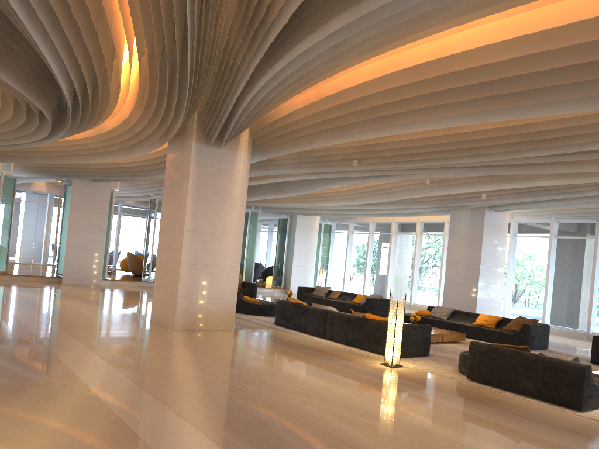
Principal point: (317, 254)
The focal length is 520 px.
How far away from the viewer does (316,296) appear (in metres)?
18.1

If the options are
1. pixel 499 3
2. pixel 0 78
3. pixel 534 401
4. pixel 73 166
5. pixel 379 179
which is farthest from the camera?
pixel 73 166

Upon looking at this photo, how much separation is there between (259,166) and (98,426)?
8.89 m

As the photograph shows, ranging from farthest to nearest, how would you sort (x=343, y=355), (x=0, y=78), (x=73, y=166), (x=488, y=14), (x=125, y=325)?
(x=73, y=166), (x=125, y=325), (x=343, y=355), (x=0, y=78), (x=488, y=14)

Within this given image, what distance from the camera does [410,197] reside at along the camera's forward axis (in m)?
14.3

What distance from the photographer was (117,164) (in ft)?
50.3

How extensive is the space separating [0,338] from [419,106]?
6.68 metres

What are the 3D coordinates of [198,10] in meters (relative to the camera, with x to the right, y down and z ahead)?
(-1.16, -2.37, 5.04)

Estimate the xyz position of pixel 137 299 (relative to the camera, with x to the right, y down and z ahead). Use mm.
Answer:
(-5011, 1261, 14464)

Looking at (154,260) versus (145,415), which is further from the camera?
(154,260)

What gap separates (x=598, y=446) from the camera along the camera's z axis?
5001mm

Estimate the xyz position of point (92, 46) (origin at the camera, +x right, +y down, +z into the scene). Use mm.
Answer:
(-2740, -2530, 6308)

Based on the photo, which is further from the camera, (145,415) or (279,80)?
(279,80)

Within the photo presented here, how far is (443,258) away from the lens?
1939 cm

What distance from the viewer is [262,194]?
1771 cm

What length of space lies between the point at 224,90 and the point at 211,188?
10.1 ft

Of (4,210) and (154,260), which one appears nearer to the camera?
(4,210)

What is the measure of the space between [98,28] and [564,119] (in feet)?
20.3

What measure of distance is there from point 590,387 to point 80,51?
24.4 ft

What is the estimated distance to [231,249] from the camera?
10252 mm

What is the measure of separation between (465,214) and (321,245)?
31.6 feet

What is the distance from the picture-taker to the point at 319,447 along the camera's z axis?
14.0 ft

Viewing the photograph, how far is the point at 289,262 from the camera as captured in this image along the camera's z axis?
23011 mm
